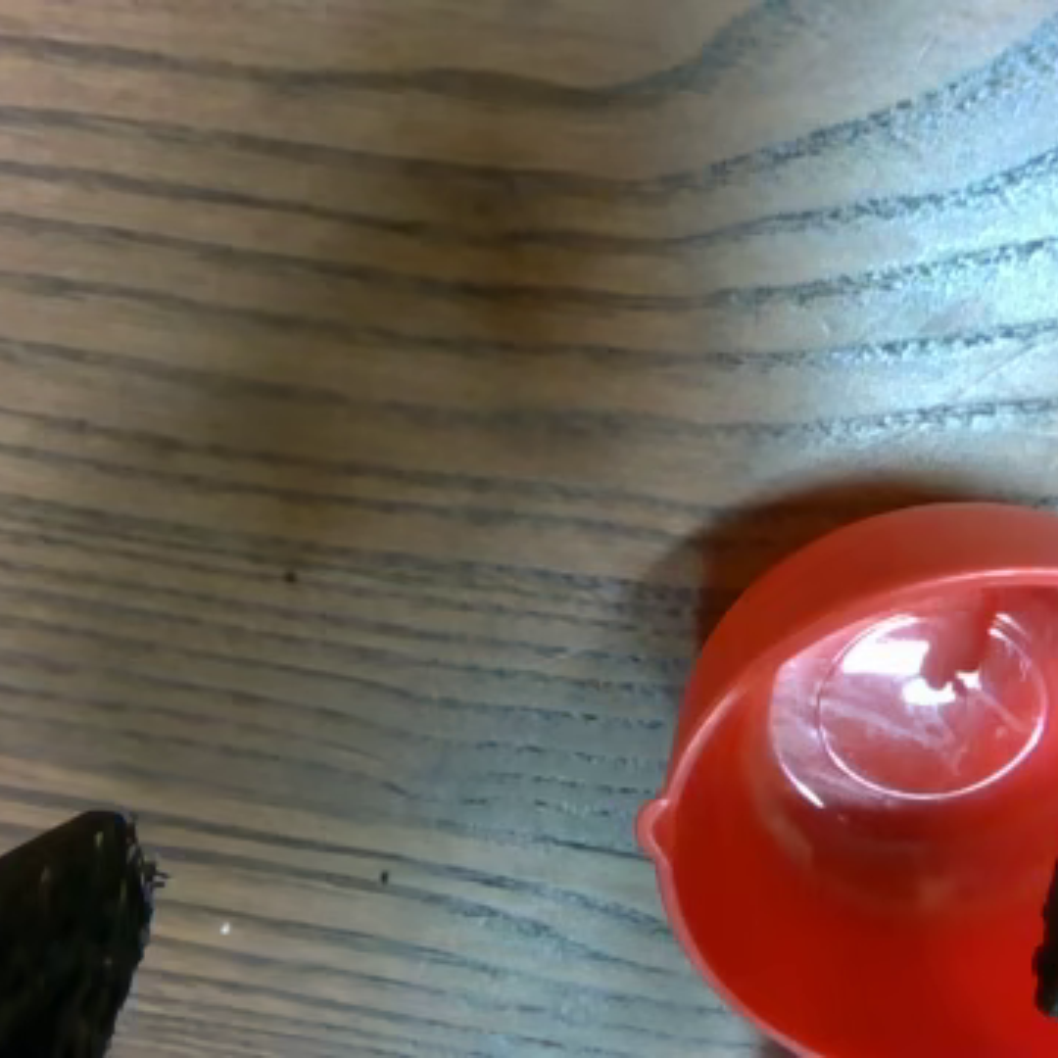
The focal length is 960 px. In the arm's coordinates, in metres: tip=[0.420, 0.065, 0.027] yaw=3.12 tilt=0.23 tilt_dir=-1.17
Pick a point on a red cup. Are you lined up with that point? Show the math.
Red cup: pixel (971, 674)
Spot straight below the gripper: (628, 727)
Offset right in the image: about 0.042 m
Offset up in the image: about 0.011 m
Image right, in the arm's axes = (cos(yaw), sin(yaw)) = (cos(3.12), sin(3.12)) = (-1.000, 0.022)
Image up, in the arm's axes = (-sin(yaw), cos(yaw)) = (-0.022, -1.000)
Move = offset right * image right + offset up * image up = 0.042 * (-1.000, 0.022) + 0.011 * (-0.022, -1.000) = (-0.042, -0.010) m
Goal = tip + move = (0.420, 0.065) + (-0.042, -0.010) = (0.378, 0.055) m
Length of the move = sqrt((-0.042)^2 + (-0.010)^2) = 0.043 m
Lined up (within 0.02 m)? 0.043 >= 0.02, so no
